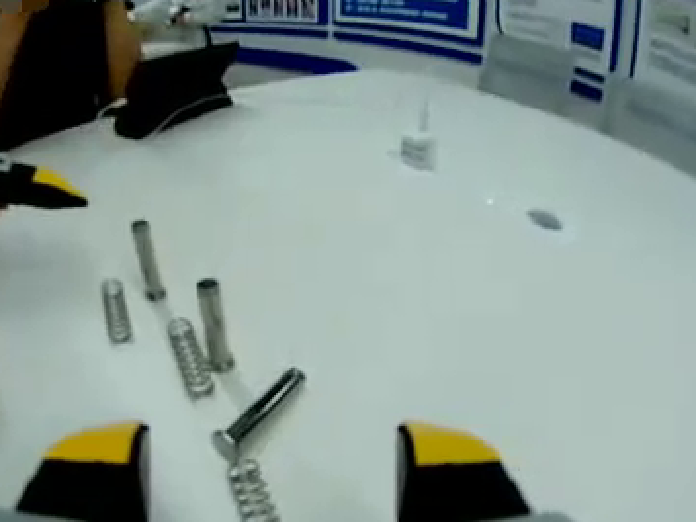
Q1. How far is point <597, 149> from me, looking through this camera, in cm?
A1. 66.0 centimeters

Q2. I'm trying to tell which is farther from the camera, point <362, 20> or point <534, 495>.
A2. point <362, 20>

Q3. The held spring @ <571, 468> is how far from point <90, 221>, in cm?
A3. no held spring visible

